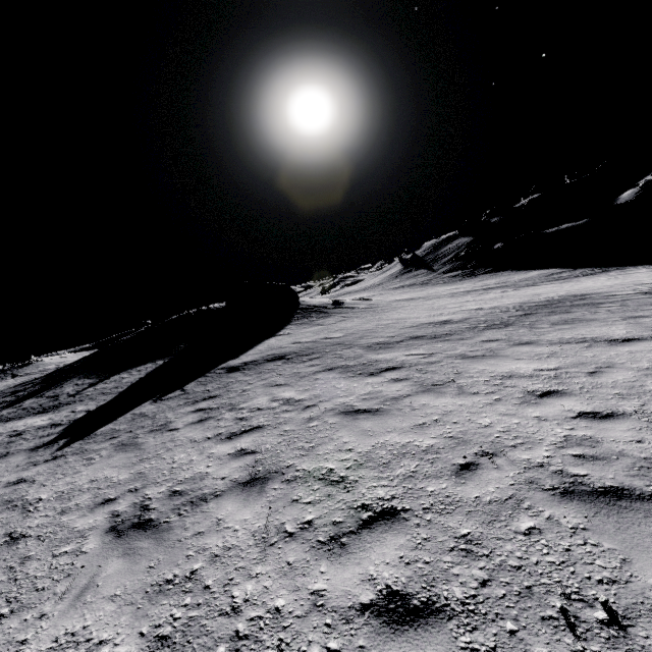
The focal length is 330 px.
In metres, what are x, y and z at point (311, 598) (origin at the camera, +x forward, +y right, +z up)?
(2.93, -0.13, -2.45)

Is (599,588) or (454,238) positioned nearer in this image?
(599,588)

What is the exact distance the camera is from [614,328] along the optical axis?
366 inches

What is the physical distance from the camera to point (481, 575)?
279 centimetres

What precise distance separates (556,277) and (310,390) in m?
32.0

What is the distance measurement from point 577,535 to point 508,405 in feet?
9.58

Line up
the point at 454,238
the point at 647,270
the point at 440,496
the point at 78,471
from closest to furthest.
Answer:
the point at 440,496, the point at 78,471, the point at 647,270, the point at 454,238

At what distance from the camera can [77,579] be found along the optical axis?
12.8 feet

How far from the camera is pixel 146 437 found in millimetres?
8359

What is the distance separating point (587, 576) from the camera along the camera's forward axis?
8.48 feet

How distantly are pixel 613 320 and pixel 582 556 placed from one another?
33.9ft

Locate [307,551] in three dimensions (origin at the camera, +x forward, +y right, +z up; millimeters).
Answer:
(3471, -201, -2402)

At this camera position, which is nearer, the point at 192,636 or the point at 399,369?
the point at 192,636

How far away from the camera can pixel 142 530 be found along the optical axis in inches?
179

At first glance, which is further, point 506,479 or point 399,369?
point 399,369

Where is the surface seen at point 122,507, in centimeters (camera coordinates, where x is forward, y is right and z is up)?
(525, -328, -293)

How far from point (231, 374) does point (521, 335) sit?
10.6 meters

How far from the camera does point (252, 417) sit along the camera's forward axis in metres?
7.92

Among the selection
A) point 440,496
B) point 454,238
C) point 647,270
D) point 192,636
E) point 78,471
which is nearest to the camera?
point 192,636

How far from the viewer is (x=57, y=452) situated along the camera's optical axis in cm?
898

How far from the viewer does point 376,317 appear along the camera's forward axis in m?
20.7

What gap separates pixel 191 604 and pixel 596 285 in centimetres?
2505

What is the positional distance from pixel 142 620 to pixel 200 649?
2.71 ft
